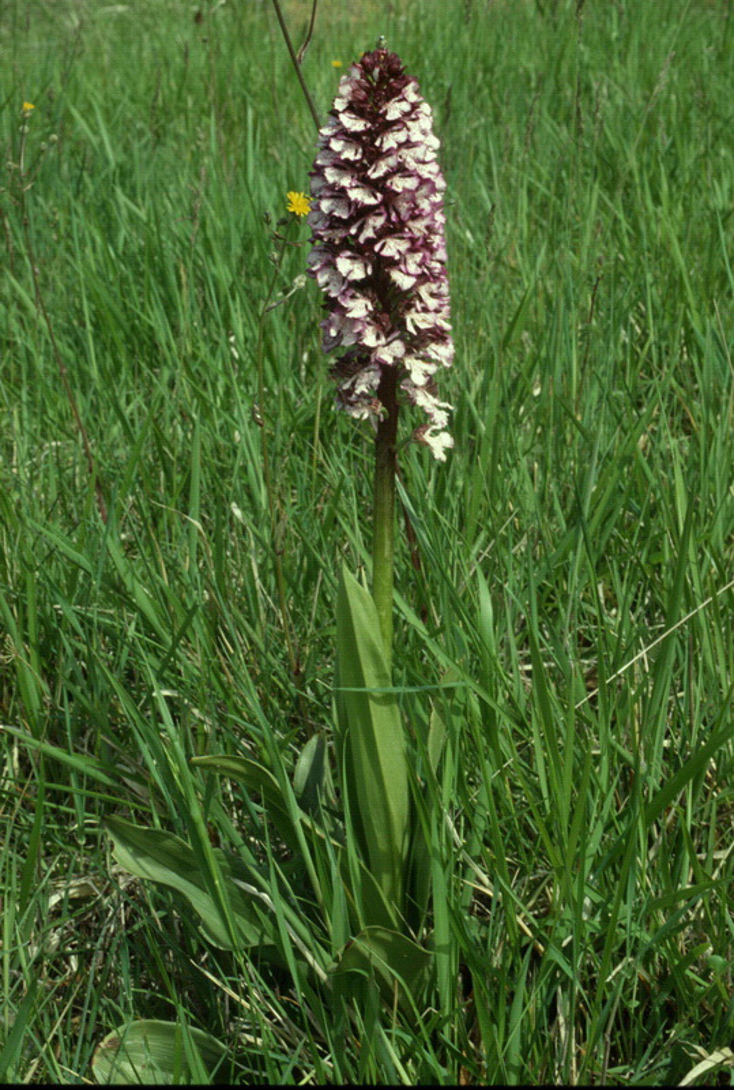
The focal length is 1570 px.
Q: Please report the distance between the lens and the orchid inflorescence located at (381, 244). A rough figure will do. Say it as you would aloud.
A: sixty-two centimetres
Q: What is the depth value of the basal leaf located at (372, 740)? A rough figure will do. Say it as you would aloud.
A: sixty-three centimetres
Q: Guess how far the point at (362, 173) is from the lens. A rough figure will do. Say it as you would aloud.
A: sixty-two centimetres
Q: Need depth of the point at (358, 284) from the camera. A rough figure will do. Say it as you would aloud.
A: sixty-four centimetres
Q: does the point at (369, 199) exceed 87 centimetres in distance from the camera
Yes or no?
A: no
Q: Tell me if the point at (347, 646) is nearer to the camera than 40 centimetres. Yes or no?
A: no
